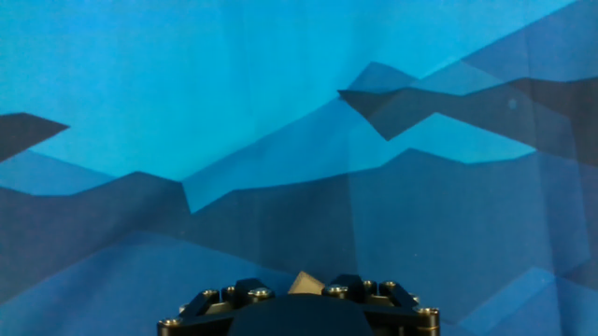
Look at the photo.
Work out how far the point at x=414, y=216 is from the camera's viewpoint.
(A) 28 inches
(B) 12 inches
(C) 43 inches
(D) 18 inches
B
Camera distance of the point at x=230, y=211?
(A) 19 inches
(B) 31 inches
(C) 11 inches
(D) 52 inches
C
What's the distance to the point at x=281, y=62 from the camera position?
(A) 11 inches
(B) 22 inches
A
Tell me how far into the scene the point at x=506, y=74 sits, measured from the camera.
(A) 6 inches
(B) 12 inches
B
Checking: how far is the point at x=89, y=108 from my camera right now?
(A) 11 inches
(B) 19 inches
A
